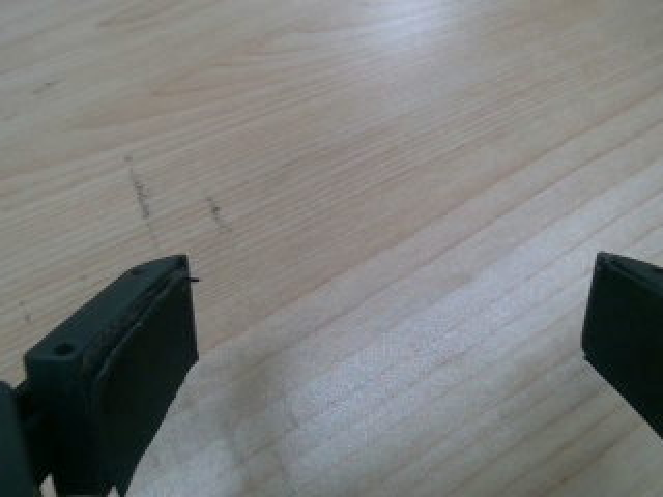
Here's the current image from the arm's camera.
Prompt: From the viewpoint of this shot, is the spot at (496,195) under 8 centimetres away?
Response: No.

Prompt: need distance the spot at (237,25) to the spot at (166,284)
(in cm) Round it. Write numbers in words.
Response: Fifteen centimetres.

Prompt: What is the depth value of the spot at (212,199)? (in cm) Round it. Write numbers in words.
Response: Fifteen centimetres.

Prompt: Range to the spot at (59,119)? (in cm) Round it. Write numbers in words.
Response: Eighteen centimetres.

